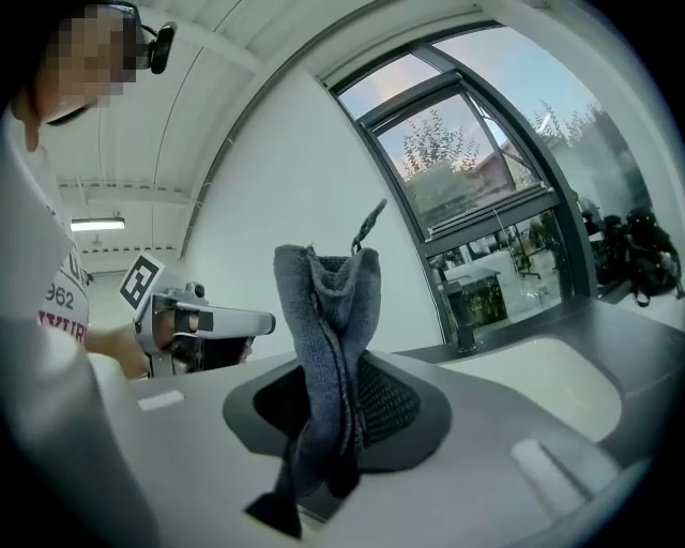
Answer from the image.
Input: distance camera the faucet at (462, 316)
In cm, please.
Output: 33.3 cm.
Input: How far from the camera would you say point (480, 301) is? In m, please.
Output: 0.706 m.
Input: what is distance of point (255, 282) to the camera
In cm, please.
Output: 102.0 cm.
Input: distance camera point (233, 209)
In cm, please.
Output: 116.8 cm.
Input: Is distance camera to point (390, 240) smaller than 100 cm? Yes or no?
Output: Yes.
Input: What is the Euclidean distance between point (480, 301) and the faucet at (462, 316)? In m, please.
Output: 0.596 m.
